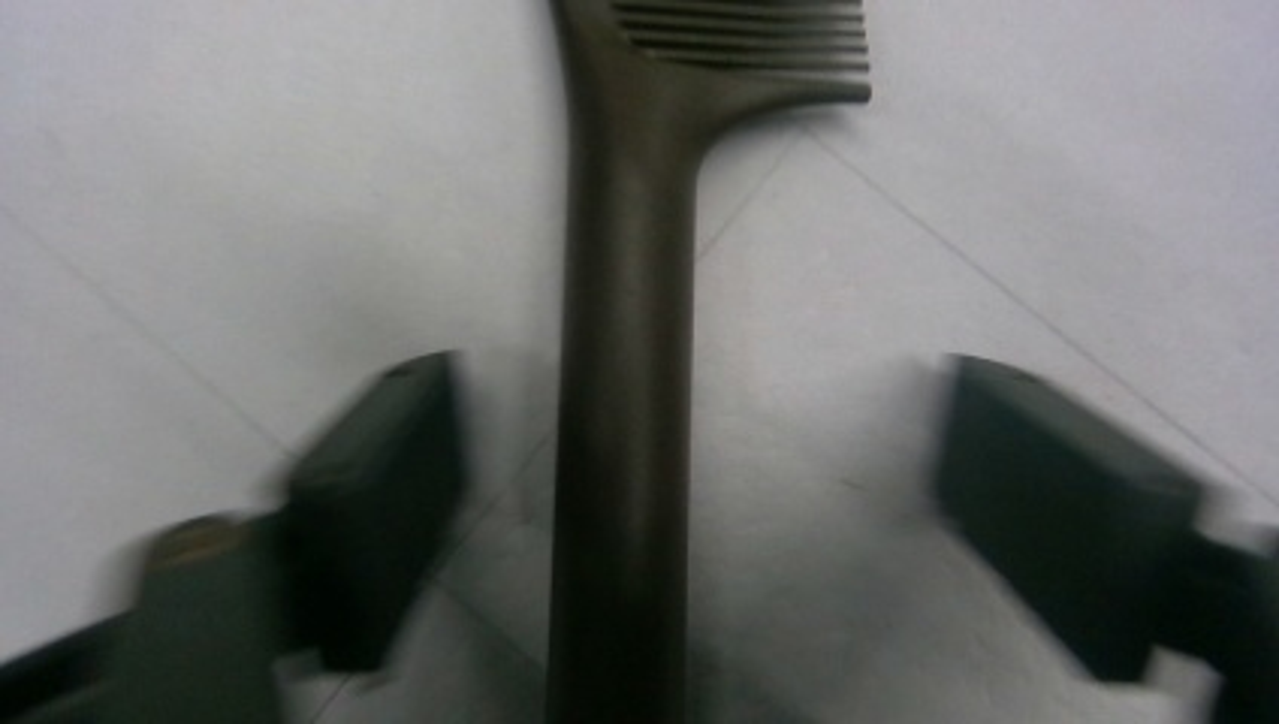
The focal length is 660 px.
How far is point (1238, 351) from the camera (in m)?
0.103
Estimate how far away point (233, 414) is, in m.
0.105
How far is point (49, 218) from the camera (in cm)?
10.6
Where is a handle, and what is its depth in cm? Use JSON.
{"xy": [613, 683], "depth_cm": 7.9}
